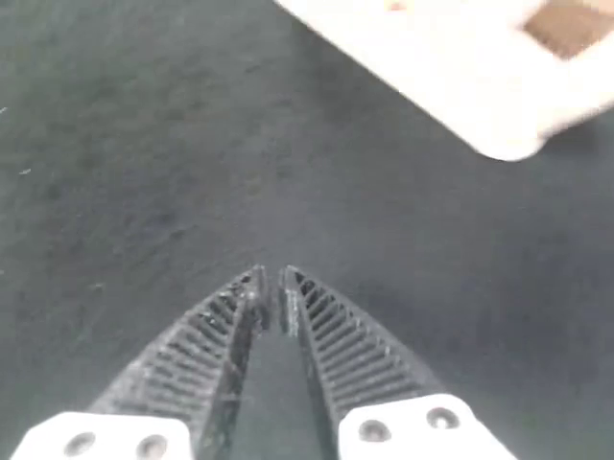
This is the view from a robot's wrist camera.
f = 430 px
[request] Measure the basket at (432,78) to the surface at (361,225), straight line.
[reply] 6.5 cm
[request] Measure the surface at (515,240) to the surface at (217,66), straight line.
[reply] 14.4 cm
[request] Measure the surface at (306,326) to the surface at (507,35), straight line.
[reply] 10.8 cm
[request] Measure the surface at (113,60) to the surface at (19,309), straight line.
[reply] 9.9 cm
[request] If you measured from the camera, would the surface at (306,326) or the basket at (432,78) be closer?
[reply] the surface at (306,326)
[request] whether the surface at (361,225) is farther from the viewer than the surface at (507,35)
[reply] yes
[request] Find the depth of the surface at (515,240).
[reply] 18.5 cm
[request] How far is the surface at (217,66) from where the picture was taken?
[reply] 17.8 cm
